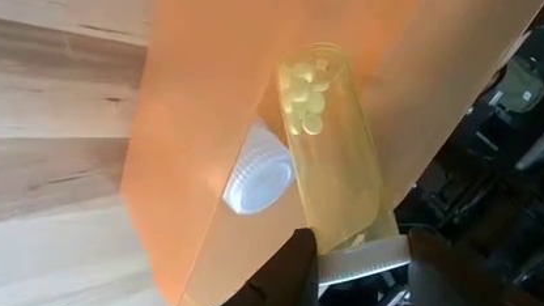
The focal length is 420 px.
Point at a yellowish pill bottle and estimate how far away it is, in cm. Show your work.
Location: (331, 151)
Edges: (292, 156), (370, 137)
Size in the image = √((370 - 292)² + (156 - 137)²) = 80 px
Physical size ≈ 2.3 cm
Depth = focal length × physical size / size in the image = 420 × 2.3 / 80 = 12.1 cm
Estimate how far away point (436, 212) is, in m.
0.384
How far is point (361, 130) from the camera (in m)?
0.120
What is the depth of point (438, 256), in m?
0.085
